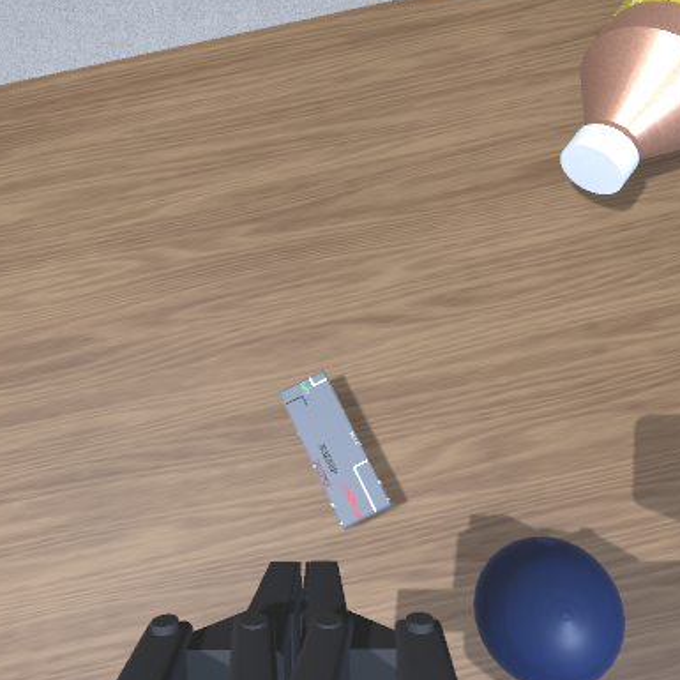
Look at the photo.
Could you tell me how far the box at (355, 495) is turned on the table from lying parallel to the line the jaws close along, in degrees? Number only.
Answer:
65
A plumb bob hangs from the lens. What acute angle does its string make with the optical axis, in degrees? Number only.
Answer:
17
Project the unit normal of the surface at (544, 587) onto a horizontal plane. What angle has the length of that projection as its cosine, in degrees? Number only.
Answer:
66
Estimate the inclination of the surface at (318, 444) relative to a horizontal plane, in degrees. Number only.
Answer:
0
